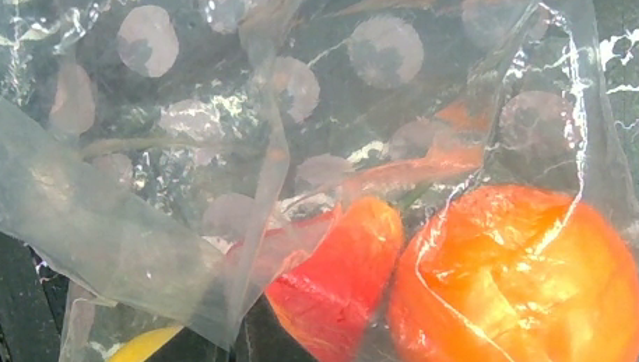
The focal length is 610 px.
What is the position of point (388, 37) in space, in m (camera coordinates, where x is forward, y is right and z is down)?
(0.235, 0.025, -0.054)

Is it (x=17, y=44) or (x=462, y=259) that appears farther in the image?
(x=17, y=44)

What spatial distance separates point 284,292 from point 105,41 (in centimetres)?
13.2

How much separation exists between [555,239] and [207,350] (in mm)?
126

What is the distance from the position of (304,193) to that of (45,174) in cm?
11.2

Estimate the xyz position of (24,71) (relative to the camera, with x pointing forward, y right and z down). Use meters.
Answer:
(0.247, -0.126, -0.047)

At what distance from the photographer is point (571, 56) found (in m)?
0.24

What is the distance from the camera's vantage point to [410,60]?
234 mm

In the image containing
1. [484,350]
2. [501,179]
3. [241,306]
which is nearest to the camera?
[241,306]

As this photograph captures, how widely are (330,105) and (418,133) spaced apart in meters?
0.04

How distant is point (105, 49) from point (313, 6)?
0.286ft

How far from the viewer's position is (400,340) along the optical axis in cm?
19.3

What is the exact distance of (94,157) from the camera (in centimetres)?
24.3

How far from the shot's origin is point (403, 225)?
213mm

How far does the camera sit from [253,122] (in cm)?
23.8

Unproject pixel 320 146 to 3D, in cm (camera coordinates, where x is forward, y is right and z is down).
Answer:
(23.8, 0.0, -1.3)

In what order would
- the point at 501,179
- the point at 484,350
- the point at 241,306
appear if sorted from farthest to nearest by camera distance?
1. the point at 501,179
2. the point at 484,350
3. the point at 241,306

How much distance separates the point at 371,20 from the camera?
237 millimetres

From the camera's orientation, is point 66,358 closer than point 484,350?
No

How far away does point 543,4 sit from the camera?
23.3cm

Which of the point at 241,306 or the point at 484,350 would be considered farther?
the point at 484,350

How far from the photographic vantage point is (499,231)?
189mm

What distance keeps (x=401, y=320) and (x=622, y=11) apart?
5.65 inches
